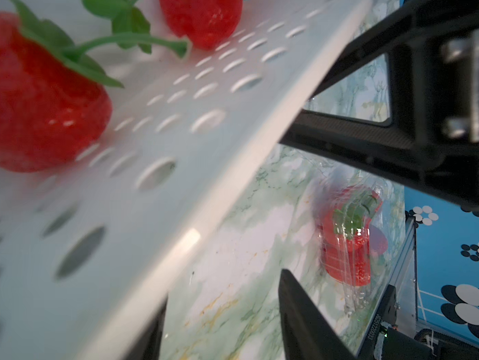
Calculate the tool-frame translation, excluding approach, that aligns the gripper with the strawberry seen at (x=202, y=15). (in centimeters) In the gripper frame, pointing the fingers straight at the strawberry seen at (x=202, y=15) calls for a shift of 0.7 centimeters to the left and 9.3 centimeters up.
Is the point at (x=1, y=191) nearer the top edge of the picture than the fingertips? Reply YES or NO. YES.
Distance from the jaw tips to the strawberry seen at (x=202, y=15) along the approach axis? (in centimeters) The along-axis distance from the fingertips to the strawberry seen at (x=202, y=15) works out to 5.3 centimeters.
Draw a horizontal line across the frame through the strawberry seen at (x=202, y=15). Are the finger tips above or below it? The finger tips appear below the strawberry seen at (x=202, y=15) in the frame.
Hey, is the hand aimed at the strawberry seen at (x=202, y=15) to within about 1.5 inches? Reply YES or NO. NO.
